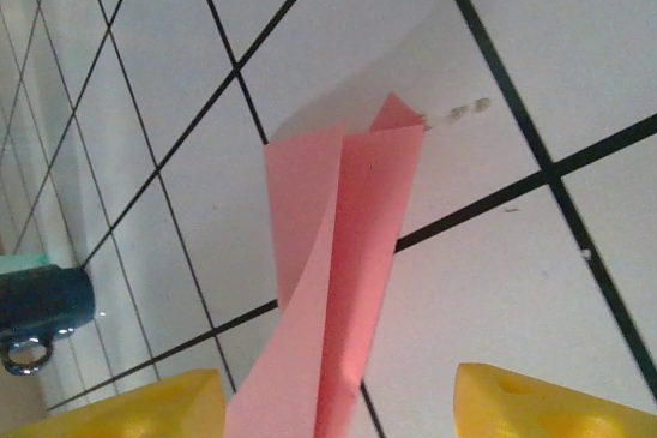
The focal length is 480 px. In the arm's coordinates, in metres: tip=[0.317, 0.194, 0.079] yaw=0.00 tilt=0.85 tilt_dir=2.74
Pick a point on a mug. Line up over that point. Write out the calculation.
Mug: pixel (32, 310)
Going straight down, the gripper lands at: (499, 307)
Error right in the picture ≈ -0.347 m
Error up in the picture ≈ -0.075 m
Picture right, in the arm's axes = (cos(yaw), sin(yaw)) = (cos(0.00), sin(0.00)) = (1.000, 0.000)
Picture up, in the arm's axes = (-sin(yaw), cos(yaw)) = (0.000, 1.000)
Move = error right × picture right + error up × picture up = -0.347 × (1.000, 0.000) + (-0.075) × (0.000, 1.000) = (-0.347, -0.075) m
Target = tip + move = (0.317, 0.194) + (-0.347, -0.075) = (-0.030, 0.119) m
Distance to move = √((-0.347)² + (-0.075)²) = 0.355 m
Lined up before moving (within 0.02 m)? 0.355 ≥ 0.02, so no
